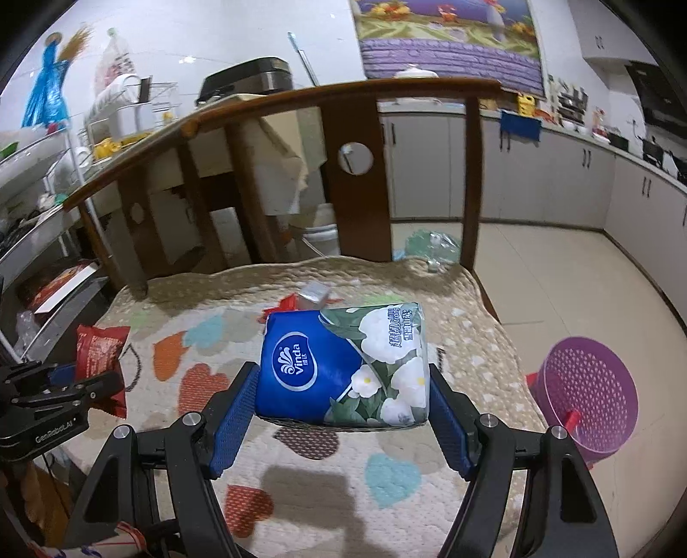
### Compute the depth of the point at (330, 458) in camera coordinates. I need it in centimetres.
23.2 cm

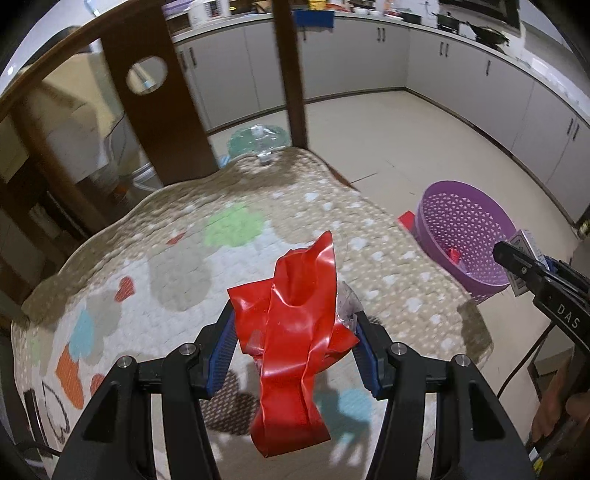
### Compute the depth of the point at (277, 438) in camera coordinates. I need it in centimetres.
6.3 cm

